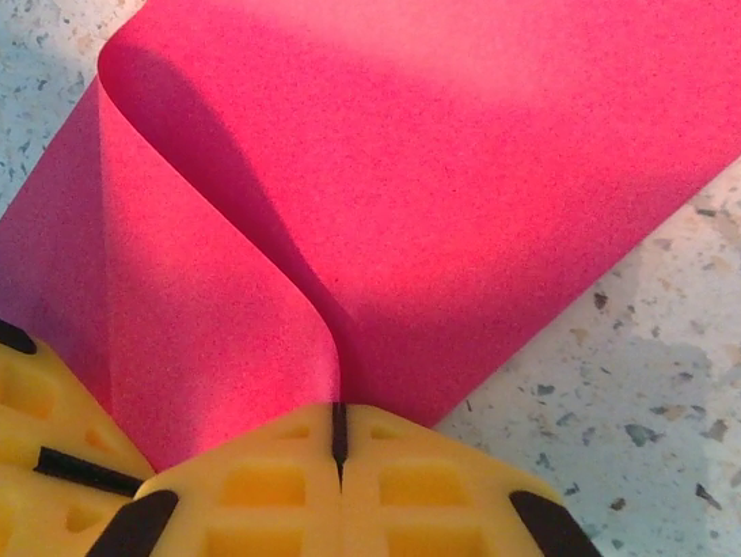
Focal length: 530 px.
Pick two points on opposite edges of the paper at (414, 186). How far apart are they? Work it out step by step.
Actual size ~ 12.6 cm
Endpoints: (26, 186), (702, 186)
Size in the image = 702 - 26 = 676 px
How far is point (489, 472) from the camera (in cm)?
6.7
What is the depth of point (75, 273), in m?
0.11
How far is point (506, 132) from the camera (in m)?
0.08
